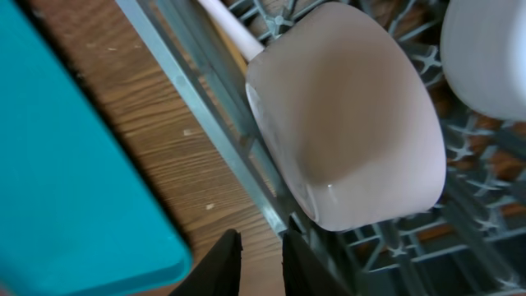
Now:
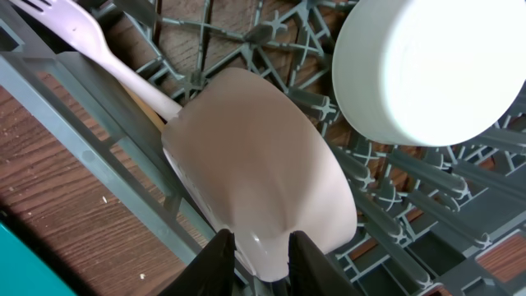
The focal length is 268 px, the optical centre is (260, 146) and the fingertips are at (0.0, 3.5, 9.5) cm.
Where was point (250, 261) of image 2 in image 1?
[317, 207]
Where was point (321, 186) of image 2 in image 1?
[412, 142]
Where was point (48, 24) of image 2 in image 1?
out of view
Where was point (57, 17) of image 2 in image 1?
out of view
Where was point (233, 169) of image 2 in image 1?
[308, 117]
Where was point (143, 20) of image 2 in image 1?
out of view
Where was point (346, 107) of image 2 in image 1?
[453, 67]
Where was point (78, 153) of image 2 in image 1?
[172, 77]
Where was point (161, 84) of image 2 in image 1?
[249, 25]
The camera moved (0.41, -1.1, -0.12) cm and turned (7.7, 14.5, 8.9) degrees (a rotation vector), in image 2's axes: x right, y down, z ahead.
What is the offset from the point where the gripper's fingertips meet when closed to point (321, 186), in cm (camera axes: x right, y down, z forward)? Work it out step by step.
Match in image 1: (412, 142)
Lens distortion: small
With the camera's turn undone = (412, 142) rotated by (-7.7, -14.5, -8.9) degrees = (333, 160)
Shift in y = 160 − 186 = -26 px
Pixels from centre = 160 − 146 = 14 px
Depth = (focal length × move down − pixels from centre × move ahead) / shift = (268 × (-1.1) − 14 × (-0.12)) / (-26) = (-294.8 − (-1.68)) / (-26) = -293.12 / (-26) = 11.3 cm
Right of the camera = (x − centre x) × depth / focal length = (321 − 260) × 11.3 / 268 = 2.6 cm
Down from the camera = (y − centre y) × depth / focal length = (186 − 146) × 11.3 / 268 = 1.7 cm
From the fingertips = (right, down, depth) − fingertips = (2.6, 1.7, 11.3) − (0.0, 3.5, 9.5) = (2.6, -1.8, 1.8) cm
Between the fingers? no
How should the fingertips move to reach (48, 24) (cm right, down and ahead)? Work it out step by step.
Match in image 1: out of view, so can't triangulate
Estimated depth ≈ 15.2 cm
Right of the camera ≈ -12.2 cm
Down from the camera ≈ -7.1 cm
From the fingertips = (right, down, depth) − fingertips = (-12.2, -7.1, 15.2) − (0.0, 3.5, 9.5) = (-12.2, -10.6, 5.7) cm
Between the fingers? no
